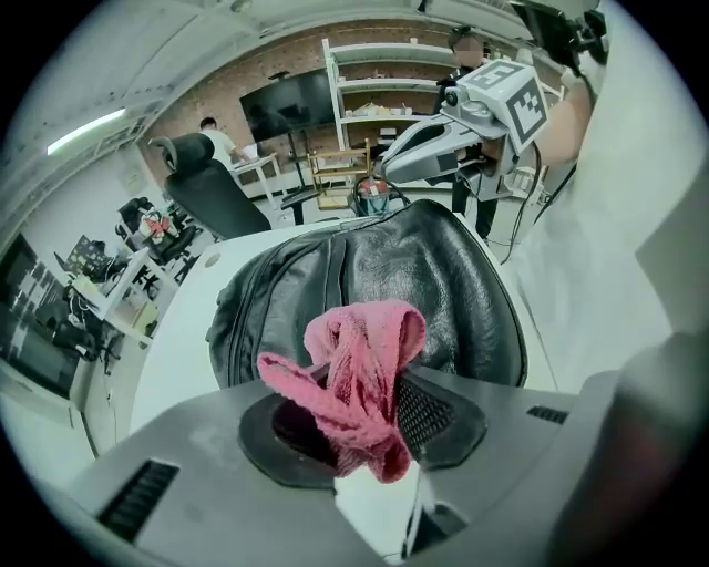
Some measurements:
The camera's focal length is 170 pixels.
(1) Length of the straight line joining the point at (x=311, y=254) and the crumpled pink terry cloth located at (x=356, y=359)?
Solution: About 20.9 centimeters
(2) Length of the straight line joining the point at (x=206, y=308) and the point at (x=357, y=210)?
Solution: About 146.2 centimeters
(3) Length of the straight line joining the point at (x=415, y=311) and the point at (x=337, y=282)?
Solution: About 10.5 centimeters
(4) Length of the straight line joining the point at (x=330, y=197) and the point at (x=285, y=172)?
Solution: About 127.3 centimeters
(5) Less than 12 centimeters from the camera: is that where the crumpled pink terry cloth located at (x=356, y=359) is? (yes/no)
Solution: Yes
